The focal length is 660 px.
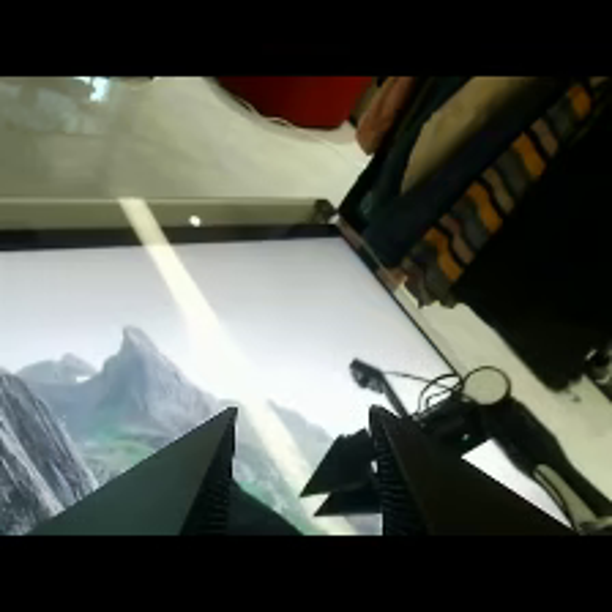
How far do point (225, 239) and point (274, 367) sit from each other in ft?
0.949

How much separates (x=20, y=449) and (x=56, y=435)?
0.042 metres

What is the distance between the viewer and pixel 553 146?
1.179m

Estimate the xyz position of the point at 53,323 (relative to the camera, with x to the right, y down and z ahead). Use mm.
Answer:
(-303, 9, 853)

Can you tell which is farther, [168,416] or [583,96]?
[583,96]

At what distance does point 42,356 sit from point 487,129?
91.3 centimetres

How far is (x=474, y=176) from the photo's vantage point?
4.065ft

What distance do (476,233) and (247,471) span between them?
66.2cm

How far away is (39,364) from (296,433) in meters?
0.346

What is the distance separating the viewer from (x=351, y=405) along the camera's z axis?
98.7 centimetres

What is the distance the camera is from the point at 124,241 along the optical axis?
1.028 m

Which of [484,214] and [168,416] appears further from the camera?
[484,214]

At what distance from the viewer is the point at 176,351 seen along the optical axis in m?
0.912

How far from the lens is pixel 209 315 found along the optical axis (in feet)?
3.259

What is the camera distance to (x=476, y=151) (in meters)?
1.254

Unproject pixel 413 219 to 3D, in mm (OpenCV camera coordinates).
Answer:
(253, -192, 1300)

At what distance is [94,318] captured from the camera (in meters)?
0.889

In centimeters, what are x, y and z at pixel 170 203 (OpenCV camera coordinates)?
(-20.3, -19.9, 115.2)

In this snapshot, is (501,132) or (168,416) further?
(501,132)

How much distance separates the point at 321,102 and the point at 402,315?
1.641m

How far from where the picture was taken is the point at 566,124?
1.162 meters
